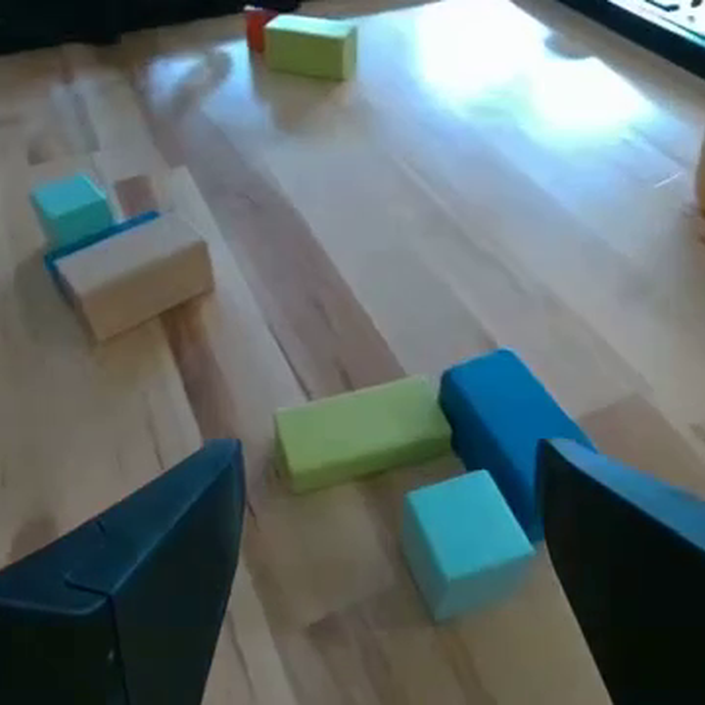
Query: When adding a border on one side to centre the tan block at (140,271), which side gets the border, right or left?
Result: left
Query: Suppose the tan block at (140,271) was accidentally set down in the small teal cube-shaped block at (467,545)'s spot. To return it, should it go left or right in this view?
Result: left
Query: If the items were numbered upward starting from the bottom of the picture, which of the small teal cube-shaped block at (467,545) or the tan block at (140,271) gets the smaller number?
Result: the small teal cube-shaped block
